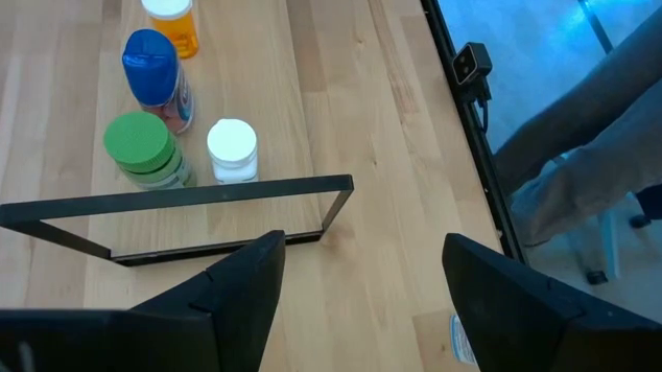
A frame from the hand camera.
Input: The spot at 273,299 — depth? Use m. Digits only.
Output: 0.091
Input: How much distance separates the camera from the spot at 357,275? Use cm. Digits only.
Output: 38.5
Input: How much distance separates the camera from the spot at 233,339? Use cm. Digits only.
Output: 6.6
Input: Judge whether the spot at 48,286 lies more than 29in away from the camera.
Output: No.
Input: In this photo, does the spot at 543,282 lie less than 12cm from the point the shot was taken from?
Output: Yes.
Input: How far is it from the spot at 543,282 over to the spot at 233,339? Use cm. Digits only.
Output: 6.4
